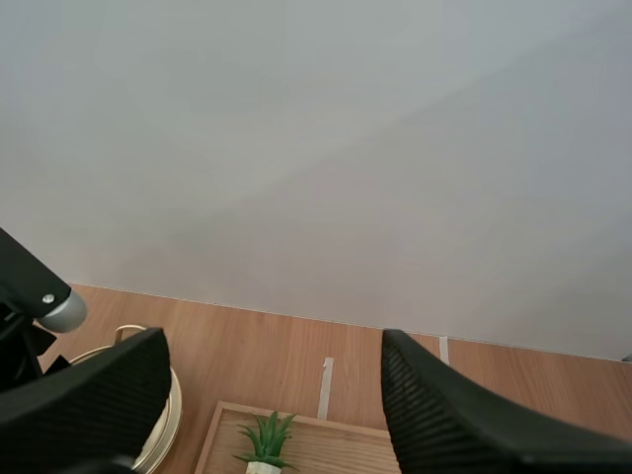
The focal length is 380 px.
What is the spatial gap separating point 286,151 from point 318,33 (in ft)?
0.371

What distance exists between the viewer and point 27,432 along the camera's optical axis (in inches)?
2.44

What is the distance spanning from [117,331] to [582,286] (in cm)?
59.6

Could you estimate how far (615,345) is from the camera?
1.722ft

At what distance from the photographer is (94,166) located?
42.0 centimetres

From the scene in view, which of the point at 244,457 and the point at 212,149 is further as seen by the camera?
the point at 244,457

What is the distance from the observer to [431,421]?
7.6cm

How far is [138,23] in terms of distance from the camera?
29.9cm

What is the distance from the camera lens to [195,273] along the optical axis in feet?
1.779

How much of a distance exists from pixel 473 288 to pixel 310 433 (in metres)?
0.269

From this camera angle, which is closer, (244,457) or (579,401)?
(244,457)

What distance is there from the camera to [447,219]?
403 mm

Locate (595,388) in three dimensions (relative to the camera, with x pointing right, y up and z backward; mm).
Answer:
(380, -202, -519)

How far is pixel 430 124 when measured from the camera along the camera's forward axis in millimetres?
328

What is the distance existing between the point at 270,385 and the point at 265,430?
0.302 feet

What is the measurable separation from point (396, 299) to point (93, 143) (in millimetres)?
406

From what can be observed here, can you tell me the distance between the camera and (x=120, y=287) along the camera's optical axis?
0.606m

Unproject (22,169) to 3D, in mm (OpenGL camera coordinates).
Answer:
(-343, 83, -438)

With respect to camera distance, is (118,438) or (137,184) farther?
(137,184)

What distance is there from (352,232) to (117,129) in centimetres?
26.6

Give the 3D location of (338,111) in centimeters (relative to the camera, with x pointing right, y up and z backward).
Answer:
(1.7, 11.3, -33.1)

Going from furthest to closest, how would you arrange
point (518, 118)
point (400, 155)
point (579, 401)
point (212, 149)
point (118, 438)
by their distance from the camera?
point (579, 401) > point (212, 149) > point (400, 155) > point (518, 118) > point (118, 438)

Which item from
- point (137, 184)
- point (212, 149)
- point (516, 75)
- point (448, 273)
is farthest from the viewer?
point (448, 273)
